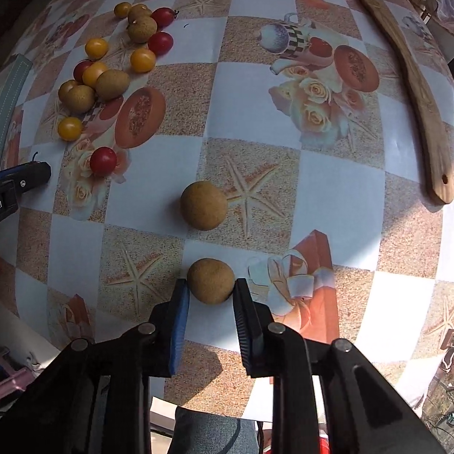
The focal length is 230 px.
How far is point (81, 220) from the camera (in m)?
0.154
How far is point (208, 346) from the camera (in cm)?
13.3
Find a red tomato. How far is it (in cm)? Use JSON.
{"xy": [159, 43], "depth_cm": 12.7}
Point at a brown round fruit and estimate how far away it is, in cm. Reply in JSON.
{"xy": [80, 98], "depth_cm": 13.5}
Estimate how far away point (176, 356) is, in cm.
6.9
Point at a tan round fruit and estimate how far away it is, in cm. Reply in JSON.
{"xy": [210, 277], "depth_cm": 11.3}
